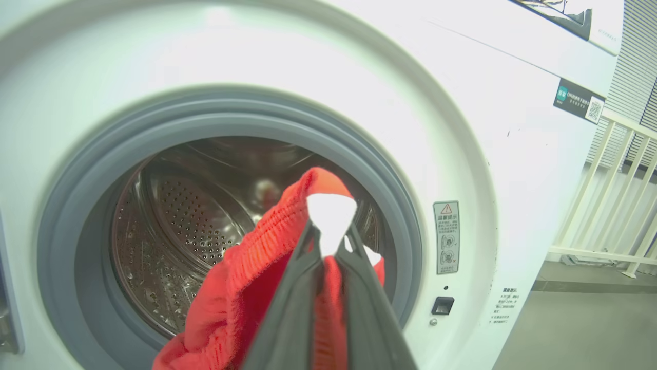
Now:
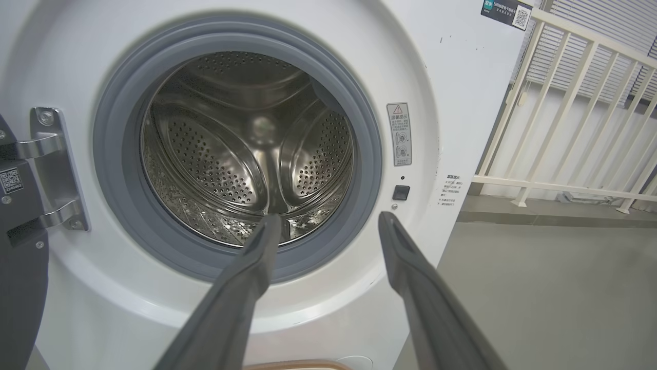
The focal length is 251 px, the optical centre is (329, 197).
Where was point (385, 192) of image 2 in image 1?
[423, 305]
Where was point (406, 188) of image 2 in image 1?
[449, 300]
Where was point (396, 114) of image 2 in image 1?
[444, 214]
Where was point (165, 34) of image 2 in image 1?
[149, 110]
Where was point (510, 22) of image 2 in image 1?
[583, 115]
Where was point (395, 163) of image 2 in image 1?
[438, 271]
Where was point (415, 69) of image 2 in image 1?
[473, 165]
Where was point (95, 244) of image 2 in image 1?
[30, 365]
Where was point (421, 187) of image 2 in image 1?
[468, 300]
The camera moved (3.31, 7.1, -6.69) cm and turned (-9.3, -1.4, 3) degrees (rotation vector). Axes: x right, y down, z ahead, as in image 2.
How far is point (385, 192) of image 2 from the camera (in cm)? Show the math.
Match in image 1: (423, 305)
Lens distortion: small
Corrected for the turn = (423, 305) rotated by (9.3, 1.4, -3) degrees = (429, 255)
Shift in y = 255 - 192 = 63 px
Pixels from centre = 255 - 197 = 58 px
Depth = (focal length * move down - pixels from centre * move ahead) / shift = (251 * 7.1 - 58 * (-6.69)) / 63 = (1782.1 - (-388.02)) / 63 = 2170.12 / 63 = 34.4 cm
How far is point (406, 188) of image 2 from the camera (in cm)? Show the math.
Match in image 1: (449, 300)
Lens distortion: small
Corrected for the turn = (449, 300) rotated by (9.3, 1.4, -3) degrees = (455, 250)
Shift in y = 250 - 188 = 62 px
Pixels from centre = 250 - 197 = 53 px
Depth = (focal length * move down - pixels from centre * move ahead) / shift = (251 * 7.1 - 53 * (-6.69)) / 62 = (1782.1 - (-354.57)) / 62 = 2136.67 / 62 = 34.5 cm
